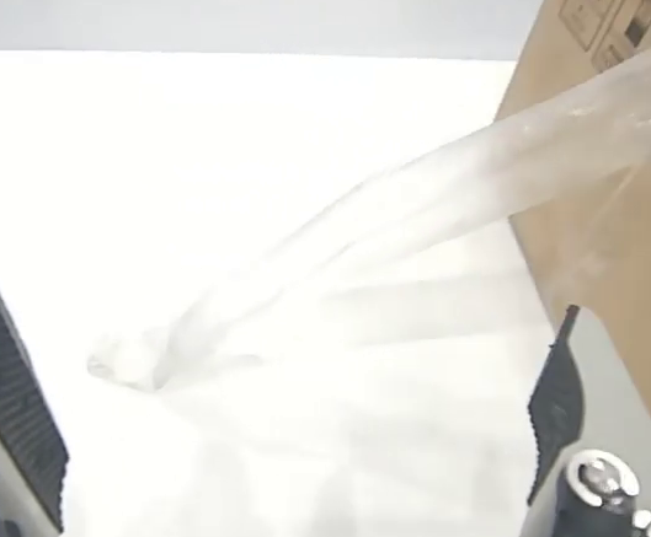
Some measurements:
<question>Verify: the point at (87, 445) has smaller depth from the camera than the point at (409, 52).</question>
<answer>yep</answer>
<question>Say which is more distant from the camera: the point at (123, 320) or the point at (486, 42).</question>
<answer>point at (486, 42)</answer>
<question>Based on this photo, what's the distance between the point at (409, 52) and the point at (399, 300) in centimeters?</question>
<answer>144.8</answer>
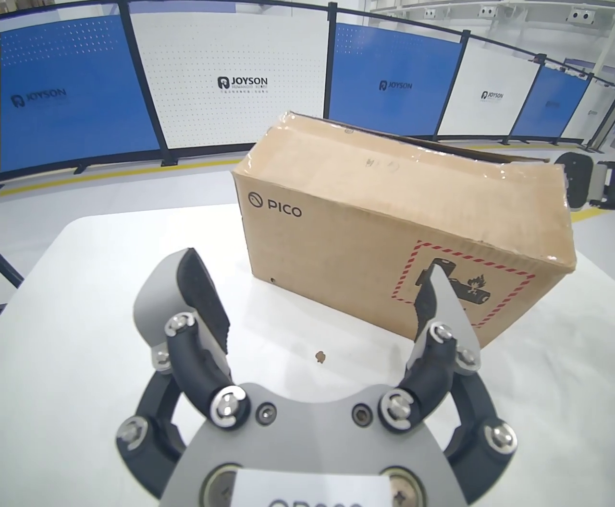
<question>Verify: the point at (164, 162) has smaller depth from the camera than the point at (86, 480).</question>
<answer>nope</answer>
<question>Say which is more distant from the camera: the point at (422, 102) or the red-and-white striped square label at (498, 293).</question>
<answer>point at (422, 102)</answer>
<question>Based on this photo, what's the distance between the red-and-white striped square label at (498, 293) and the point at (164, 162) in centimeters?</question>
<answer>247.9</answer>
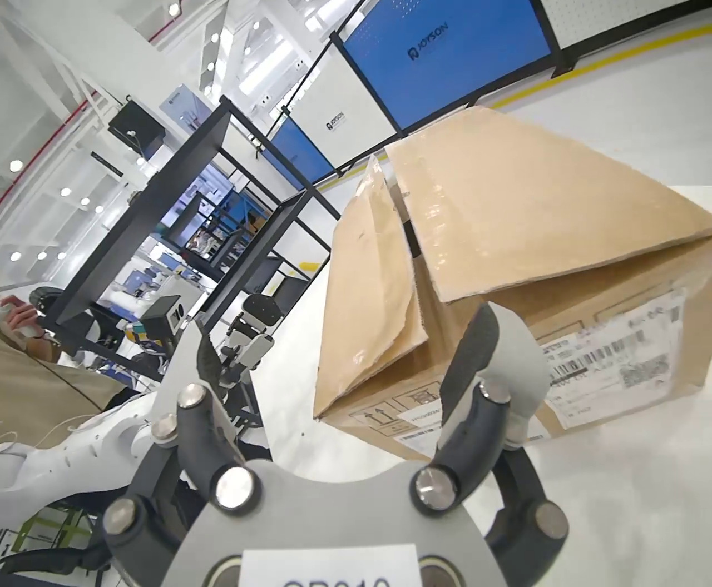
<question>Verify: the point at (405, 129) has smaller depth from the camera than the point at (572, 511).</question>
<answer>nope</answer>
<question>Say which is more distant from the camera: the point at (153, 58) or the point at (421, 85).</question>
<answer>point at (153, 58)</answer>
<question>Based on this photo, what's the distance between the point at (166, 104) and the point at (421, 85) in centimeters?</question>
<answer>308.1</answer>
